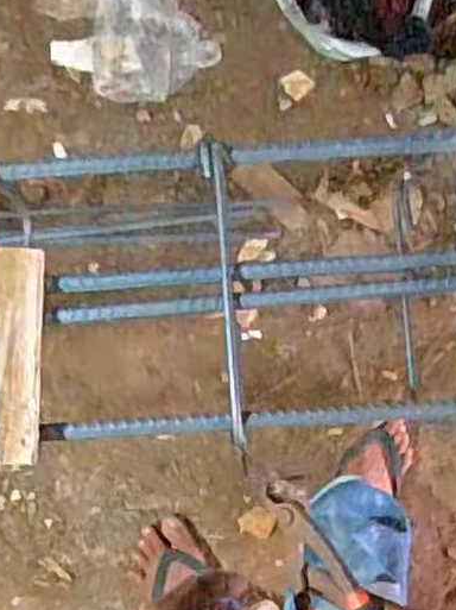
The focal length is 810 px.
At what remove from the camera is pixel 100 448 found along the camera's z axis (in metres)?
1.241

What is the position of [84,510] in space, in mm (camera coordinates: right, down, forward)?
(-223, 321, 1238)

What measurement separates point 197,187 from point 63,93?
0.274 meters

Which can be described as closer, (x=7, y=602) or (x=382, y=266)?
(x=7, y=602)

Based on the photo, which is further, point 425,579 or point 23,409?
point 425,579

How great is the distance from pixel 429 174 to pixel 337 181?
154 millimetres

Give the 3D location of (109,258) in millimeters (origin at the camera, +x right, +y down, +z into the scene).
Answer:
(-192, -72, 1350)

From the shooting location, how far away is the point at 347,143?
1.394m

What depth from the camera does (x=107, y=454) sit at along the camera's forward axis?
1.247 meters

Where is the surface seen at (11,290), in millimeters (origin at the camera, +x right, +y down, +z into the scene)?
(-144, -8, 549)

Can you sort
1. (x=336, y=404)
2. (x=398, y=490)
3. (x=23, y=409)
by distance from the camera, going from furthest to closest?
(x=336, y=404)
(x=398, y=490)
(x=23, y=409)

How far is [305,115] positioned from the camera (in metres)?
1.411

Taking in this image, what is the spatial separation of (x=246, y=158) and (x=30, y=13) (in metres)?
0.440

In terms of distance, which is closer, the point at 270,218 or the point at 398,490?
the point at 398,490

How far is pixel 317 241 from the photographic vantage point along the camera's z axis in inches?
53.36

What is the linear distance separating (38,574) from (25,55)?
2.805ft

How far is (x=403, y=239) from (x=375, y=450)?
367mm

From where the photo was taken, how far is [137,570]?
1.211 metres

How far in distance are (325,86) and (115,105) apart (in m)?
0.357

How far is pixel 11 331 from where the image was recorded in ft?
1.783

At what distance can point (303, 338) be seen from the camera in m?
1.322

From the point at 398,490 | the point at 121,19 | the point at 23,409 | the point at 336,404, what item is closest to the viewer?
the point at 23,409

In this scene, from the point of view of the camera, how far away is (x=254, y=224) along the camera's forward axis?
4.508ft
